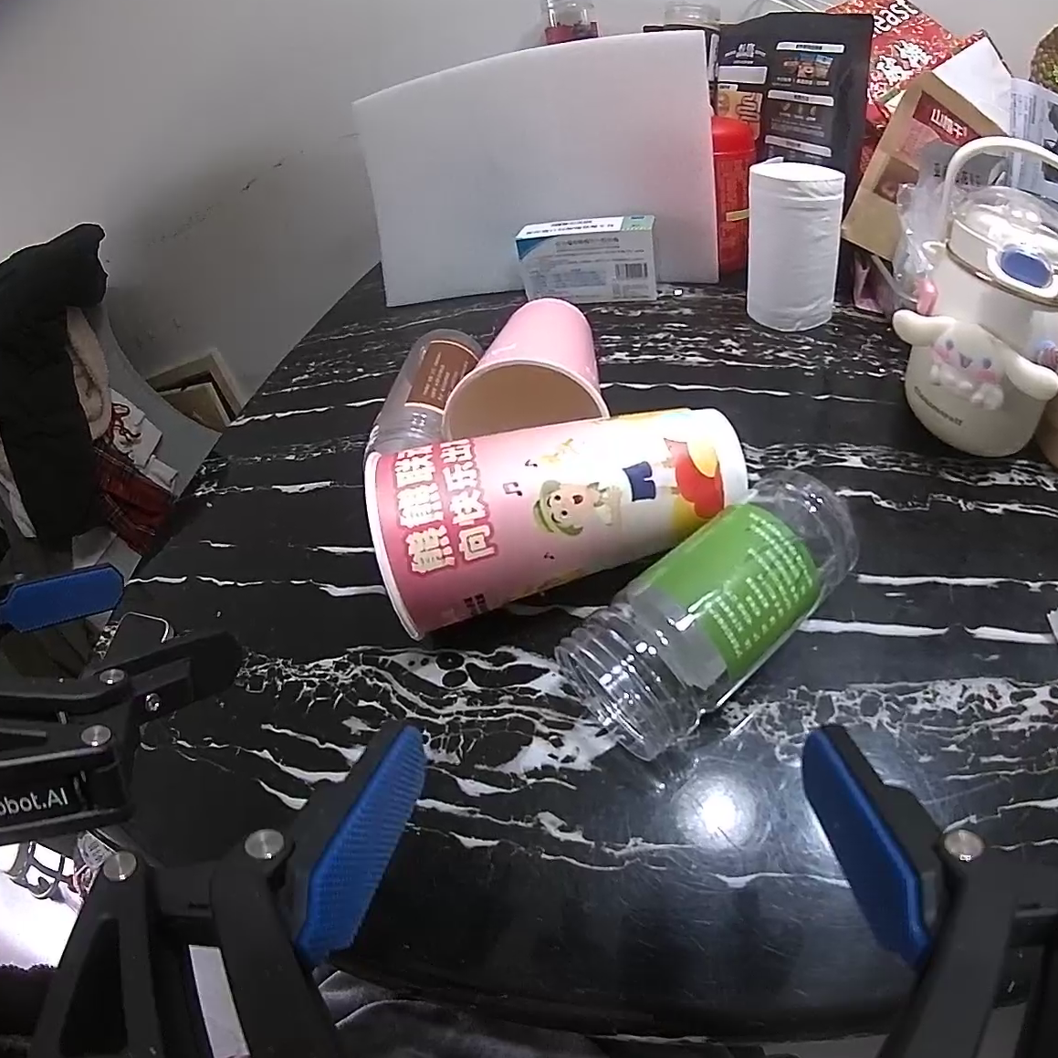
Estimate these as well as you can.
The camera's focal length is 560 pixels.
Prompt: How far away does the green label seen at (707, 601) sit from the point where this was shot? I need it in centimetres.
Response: 19.6 centimetres

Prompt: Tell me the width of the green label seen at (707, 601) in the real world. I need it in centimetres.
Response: 5.3 centimetres

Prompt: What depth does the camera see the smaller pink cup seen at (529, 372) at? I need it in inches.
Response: 10.5 inches

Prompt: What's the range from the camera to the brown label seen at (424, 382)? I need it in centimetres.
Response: 31.0 centimetres

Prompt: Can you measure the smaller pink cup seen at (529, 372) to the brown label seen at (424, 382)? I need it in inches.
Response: 3.4 inches

